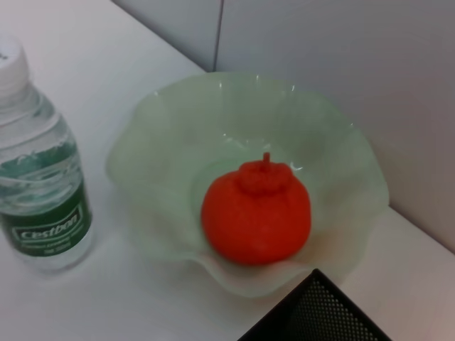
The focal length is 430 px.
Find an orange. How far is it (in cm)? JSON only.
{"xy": [256, 214], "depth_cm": 31.1}
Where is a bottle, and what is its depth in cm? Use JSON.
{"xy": [39, 185], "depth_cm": 24.2}
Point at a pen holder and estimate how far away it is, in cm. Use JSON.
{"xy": [320, 312], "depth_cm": 24.2}
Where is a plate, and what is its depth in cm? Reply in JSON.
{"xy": [143, 157], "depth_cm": 34.9}
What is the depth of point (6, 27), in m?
0.487
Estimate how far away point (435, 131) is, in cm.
34.2
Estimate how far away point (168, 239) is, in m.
0.351
